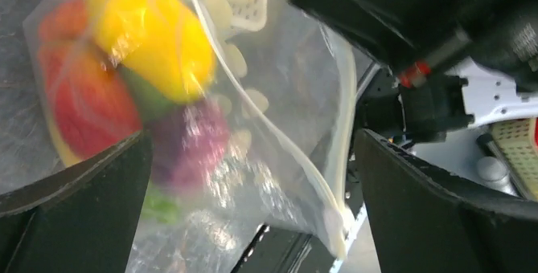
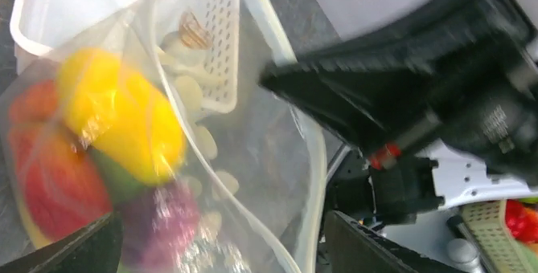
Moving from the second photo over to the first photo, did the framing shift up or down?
Down

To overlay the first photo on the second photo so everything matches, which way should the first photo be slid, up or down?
Down

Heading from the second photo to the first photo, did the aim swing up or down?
Down

